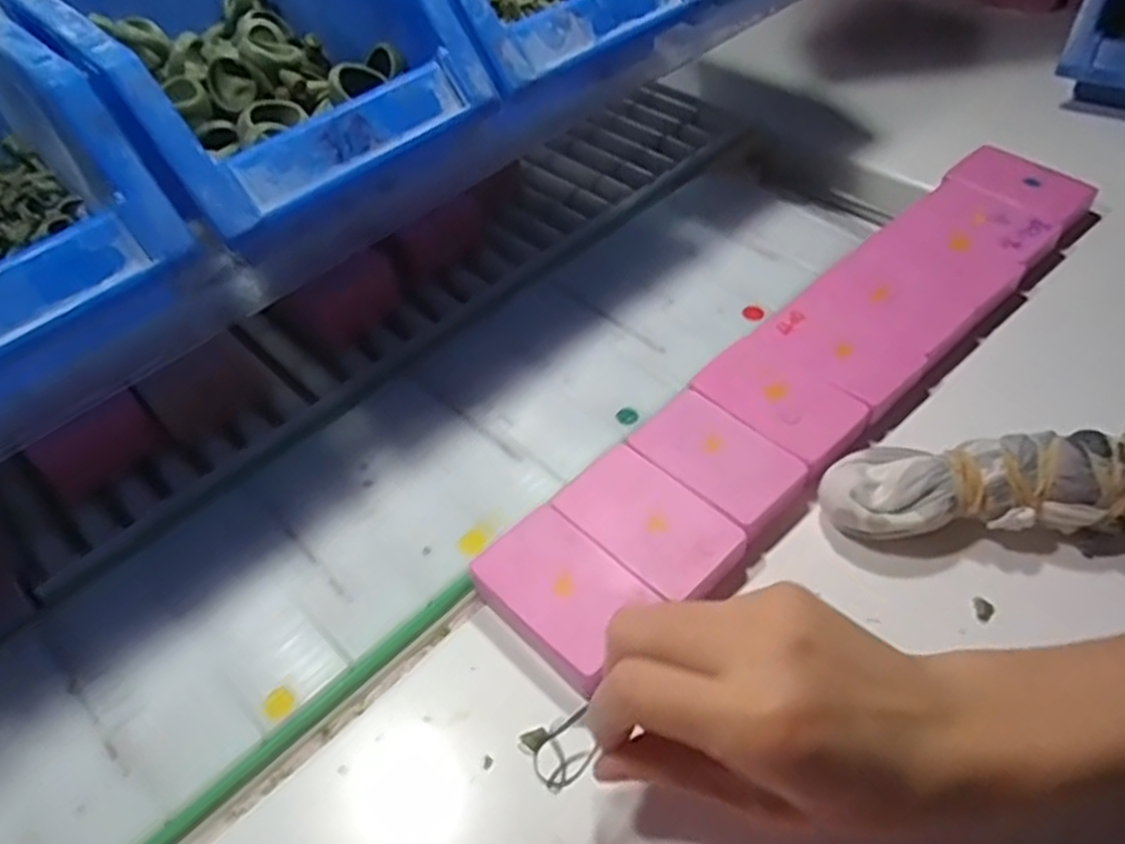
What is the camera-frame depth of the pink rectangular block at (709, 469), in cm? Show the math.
Opposite edges: (659, 411), (786, 507)
Physical size across the view ≈ 7.0 cm
Size in the image = sqrt((786 - 659)^2 + (507 - 411)^2) = 159 px
Focal length ≈ 790 px
Depth = focal length * physical size / size in the image = 790 * 7.0 / 159 = 34.8 cm
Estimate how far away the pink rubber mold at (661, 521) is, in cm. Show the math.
Opposite edges: (587, 468), (721, 579)
Physical size across the view ≈ 7.2 cm
Size in the image = sqrt((721 - 587)^2 + (579 - 468)^2) = 174 px
Depth = focal length * physical size / size in the image = 790 * 7.2 / 174 = 32.7 cm
